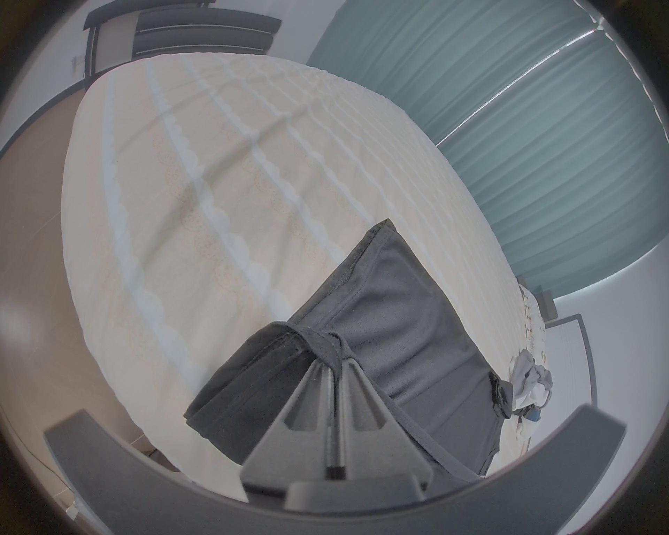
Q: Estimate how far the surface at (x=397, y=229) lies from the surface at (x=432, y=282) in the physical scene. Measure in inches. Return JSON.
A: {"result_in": 3.6}
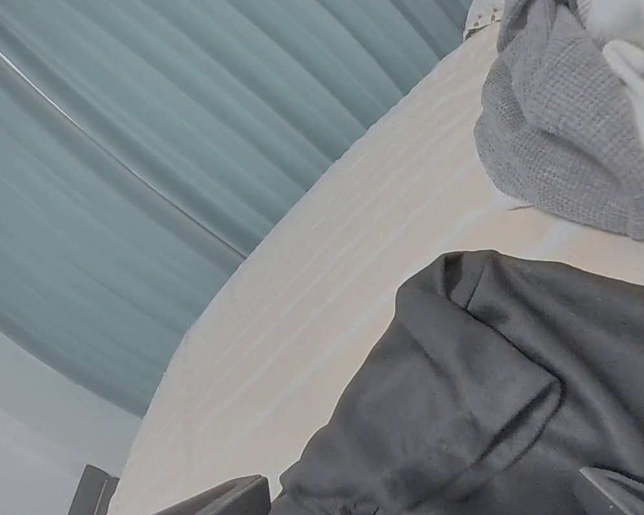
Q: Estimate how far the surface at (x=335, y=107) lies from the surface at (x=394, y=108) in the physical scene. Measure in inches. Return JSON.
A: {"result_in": 19.2}
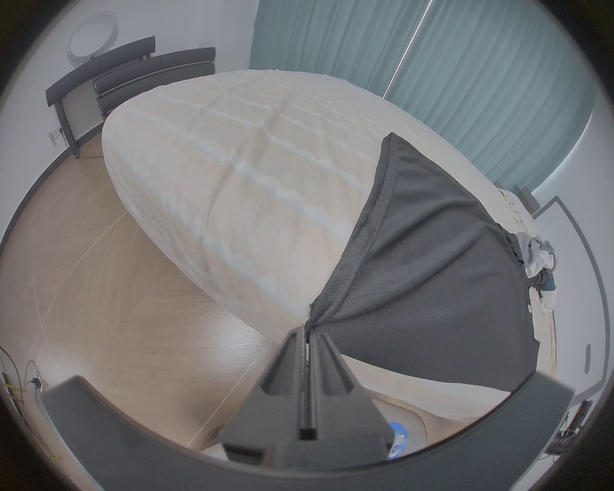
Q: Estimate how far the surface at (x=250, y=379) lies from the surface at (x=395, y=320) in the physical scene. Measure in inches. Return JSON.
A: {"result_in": 18.1}
